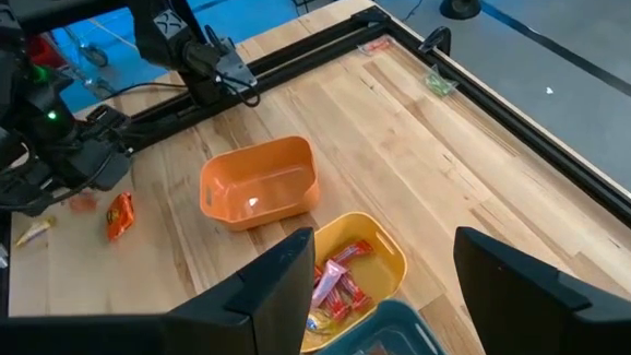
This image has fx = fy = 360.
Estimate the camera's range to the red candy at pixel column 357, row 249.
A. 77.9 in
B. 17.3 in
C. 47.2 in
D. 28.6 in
B
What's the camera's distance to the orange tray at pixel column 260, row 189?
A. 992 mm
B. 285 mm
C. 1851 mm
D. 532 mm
D
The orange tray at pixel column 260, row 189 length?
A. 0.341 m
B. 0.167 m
B
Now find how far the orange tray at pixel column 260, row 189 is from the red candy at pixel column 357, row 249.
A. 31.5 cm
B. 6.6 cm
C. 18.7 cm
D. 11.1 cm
C
